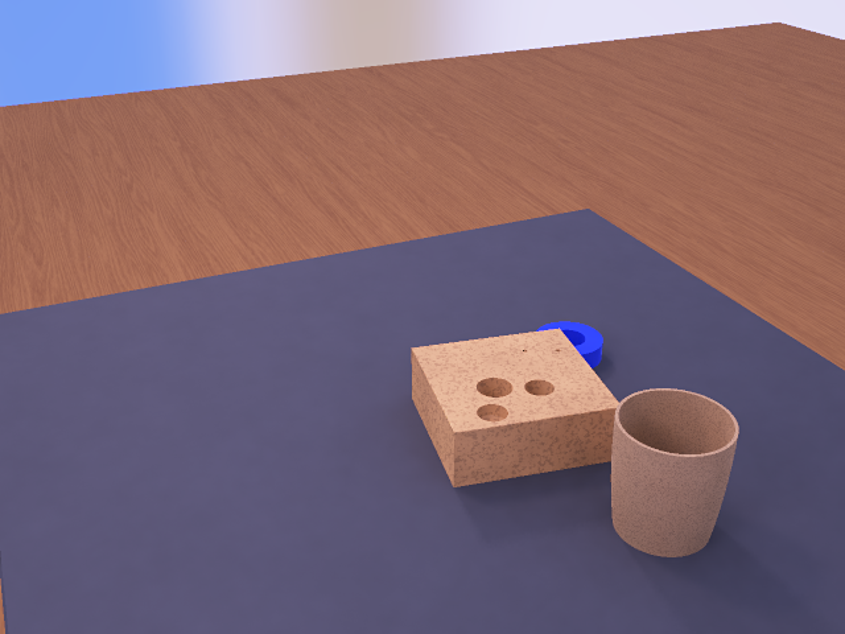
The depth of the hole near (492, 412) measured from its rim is 10 mm.
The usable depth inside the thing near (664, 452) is 90 mm.
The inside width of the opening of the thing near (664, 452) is 80 mm.
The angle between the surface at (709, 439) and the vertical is 2°.
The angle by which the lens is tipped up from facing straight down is 62°.
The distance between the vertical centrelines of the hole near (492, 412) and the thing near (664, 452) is 142 mm.
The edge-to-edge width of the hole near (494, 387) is 30 mm.
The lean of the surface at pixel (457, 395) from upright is 90°.
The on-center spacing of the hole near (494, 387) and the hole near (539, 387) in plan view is 37 mm.
